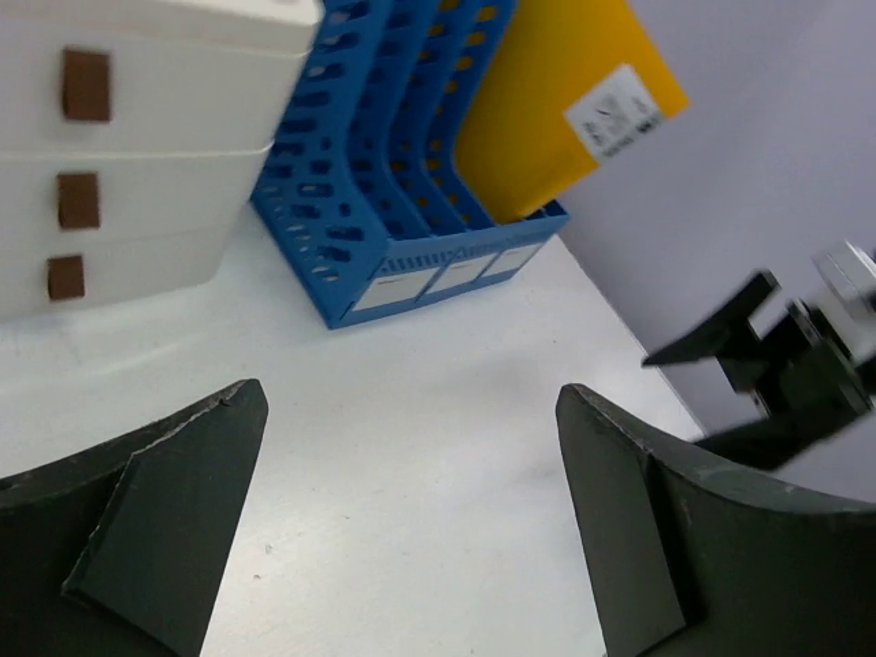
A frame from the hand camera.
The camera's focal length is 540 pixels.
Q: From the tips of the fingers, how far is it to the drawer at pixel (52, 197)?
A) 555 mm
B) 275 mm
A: B
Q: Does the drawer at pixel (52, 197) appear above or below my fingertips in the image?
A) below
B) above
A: B
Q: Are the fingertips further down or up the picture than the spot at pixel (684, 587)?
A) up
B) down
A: A
